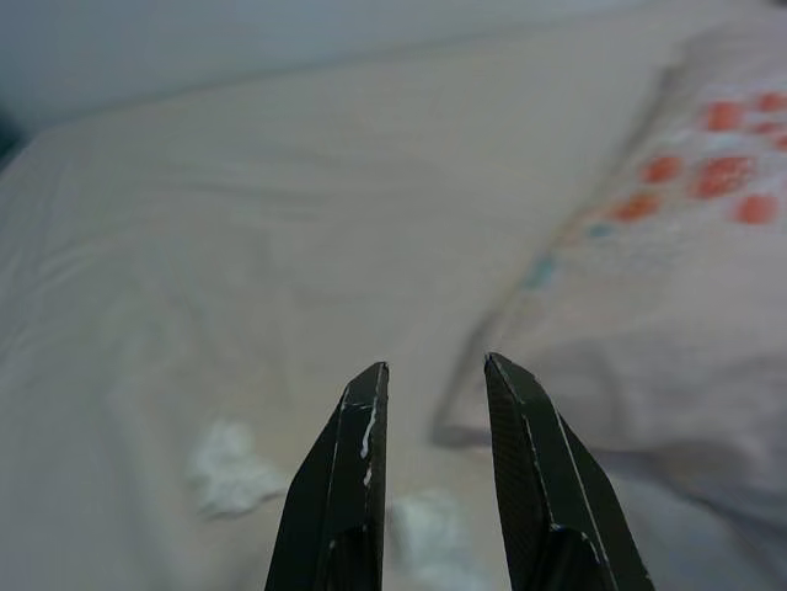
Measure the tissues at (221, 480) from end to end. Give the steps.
True size ≈ 5.1 cm
Endpoints: (196, 500), (256, 453)
Size in the image = √((256 - 196)² + (500 - 453)²) = 76 px
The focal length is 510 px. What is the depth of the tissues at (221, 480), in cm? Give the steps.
Depth = focal length · true size / size in the image = 510 · 5.1 / 76 = 34.2 cm
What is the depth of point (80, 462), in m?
0.386
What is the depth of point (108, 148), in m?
0.785
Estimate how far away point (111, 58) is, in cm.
81.2
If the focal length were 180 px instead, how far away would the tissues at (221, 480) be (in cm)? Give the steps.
Depth = focal length · true size / size in the image = 180 · 5.1 / 76 = 12.1 cm
